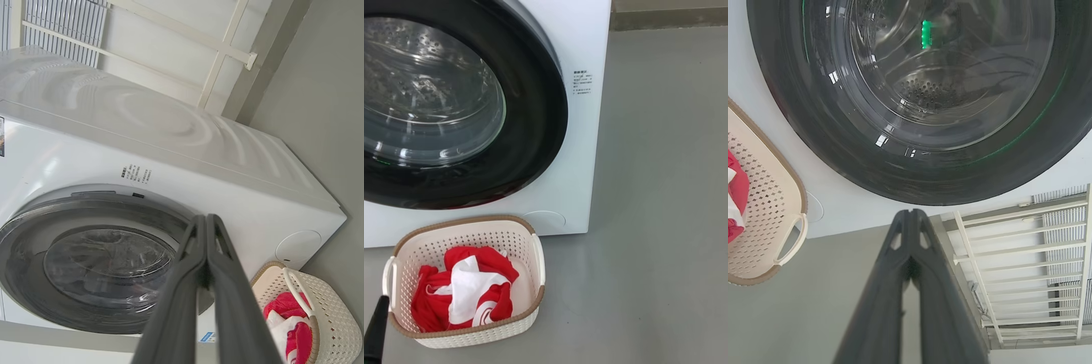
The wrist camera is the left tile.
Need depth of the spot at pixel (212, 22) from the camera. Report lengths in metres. Around 1.213 m.
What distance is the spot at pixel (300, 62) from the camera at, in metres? Roughly 0.946 m from the viewpoint.
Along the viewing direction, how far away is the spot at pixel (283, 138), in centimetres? It's 90.6 cm away.
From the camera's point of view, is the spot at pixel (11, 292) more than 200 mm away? Yes
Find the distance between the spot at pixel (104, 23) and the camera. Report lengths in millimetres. 1219 mm.
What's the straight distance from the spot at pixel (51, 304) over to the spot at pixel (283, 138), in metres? About 0.878 m apart.
